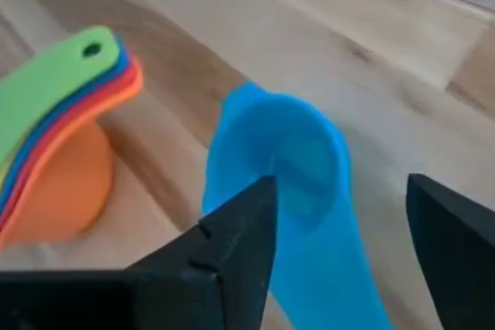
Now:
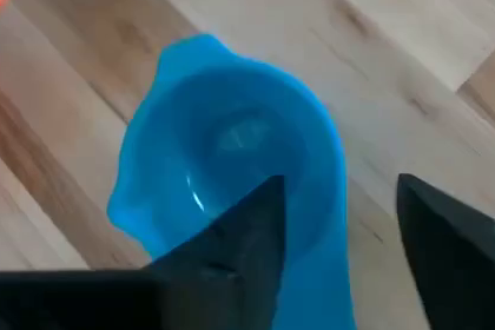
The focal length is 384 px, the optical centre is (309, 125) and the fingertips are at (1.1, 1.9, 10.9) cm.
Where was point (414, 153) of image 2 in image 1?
[420, 146]
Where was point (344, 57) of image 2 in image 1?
[355, 82]
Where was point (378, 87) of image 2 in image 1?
[385, 100]
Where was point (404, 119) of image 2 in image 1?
[409, 121]
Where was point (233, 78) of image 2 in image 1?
[268, 108]
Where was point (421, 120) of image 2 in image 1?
[422, 119]
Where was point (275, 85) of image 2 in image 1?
[295, 110]
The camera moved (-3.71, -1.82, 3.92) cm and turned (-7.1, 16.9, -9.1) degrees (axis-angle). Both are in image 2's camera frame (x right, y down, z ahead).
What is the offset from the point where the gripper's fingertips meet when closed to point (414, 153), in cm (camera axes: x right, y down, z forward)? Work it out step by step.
Match in image 1: (420, 146)
Lens distortion: small
Without the rotation = (420, 146) rotated by (7.1, -16.9, 9.1) degrees = (303, 106)
Parallax in x = 303 - 414 = -111 px
Pixels from centre = 303 - 309 = -6 px
Depth = (focal length × move right - pixels from centre × move ahead) / parallax = (384 × (-3.71) - (-6) × 3.92) / (-111) = (-1424.64 - (-23.52)) / (-111) = -1401.12 / (-111) = 12.6 cm
Right of the camera = (x - centre x) × depth / focal length = (414 - 309) × 12.6 / 384 = 3.4 cm
Down from the camera = (y - centre y) × depth / focal length = (153 - 125) × 12.6 / 384 = 0.9 cm
From the fingertips = (right, down, depth) - fingertips = (3.4, 0.9, 12.6) - (1.1, 1.9, 10.9) = (2.3, -1.0, 1.7) cm
If I closed now, would that point be between the fingertips? no
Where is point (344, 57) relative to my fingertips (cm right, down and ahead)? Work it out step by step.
Match in image 1: (355, 82)
Lens distortion: small
Without the rotation = (355, 82) rotated by (7.1, -16.9, 9.1) degrees = (251, 31)
Parallax in x = 251 - 344 = -93 px
Pixels from centre = 251 - 309 = -58 px
Depth = (focal length × move right - pixels from centre × move ahead) / parallax = (384 × (-3.71) - (-58) × 3.92) / (-93) = (-1424.64 - (-227.36)) / (-93) = -1197.28 / (-93) = 12.9 cm
Right of the camera = (x - centre x) × depth / focal length = (344 - 309) × 12.9 / 384 = 1.2 cm
Down from the camera = (y - centre y) × depth / focal length = (57 - 125) × 12.9 / 384 = -2.3 cm
From the fingertips = (right, down, depth) - fingertips = (1.2, -2.3, 12.9) - (1.1, 1.9, 10.9) = (0.1, -4.2, 2.0) cm
If I closed now, would that point be between the fingertips? no
